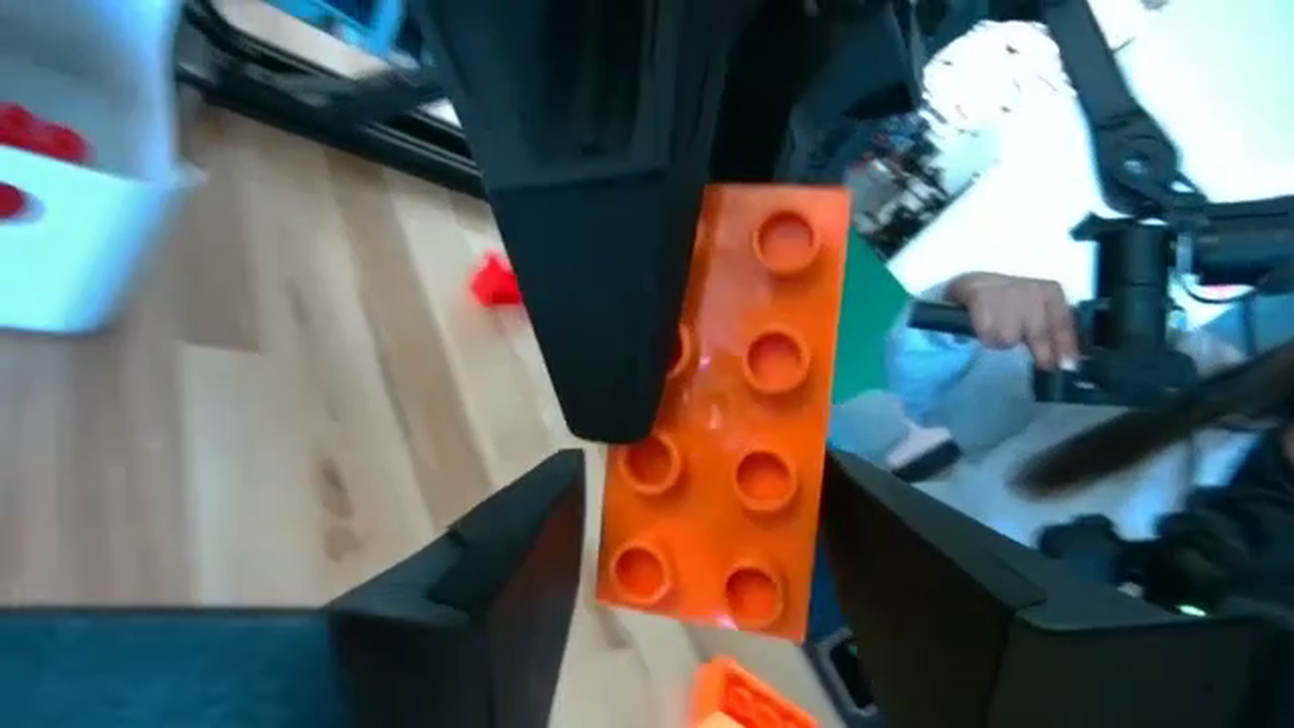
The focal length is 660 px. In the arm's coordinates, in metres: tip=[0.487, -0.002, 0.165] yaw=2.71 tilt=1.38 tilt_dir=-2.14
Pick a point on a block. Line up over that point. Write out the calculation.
Block: pixel (732, 423)
Spot straight below the gripper: below the picture
Offset right in the picture ≈ -0.009 m
Offset up in the picture ≈ -0.006 m, after correcting for the viewing angle (in raw pixels, the point is above the landing spot)
Picture right, in the arm's axes = (cos(yaw), sin(yaw)) = (cos(2.71), sin(2.71)) = (-0.908, 0.418)
Picture up, in the arm's axes = (-sin(yaw), cos(yaw)) = (-0.418, -0.908)
Move = offset right × picture right + offset up × picture up = -0.009 × (-0.908, 0.418) + (-0.006) × (-0.418, -0.908) = (0.011, 0.002) m
Goal = tip + move = (0.487, -0.002) + (0.011, 0.002) = (0.498, 0.000) m
Distance to move = √(0.011² + 0.002²) = 0.011 m
Lined up before the move (within 0.02 m)? 0.011 < 0.02, so yes
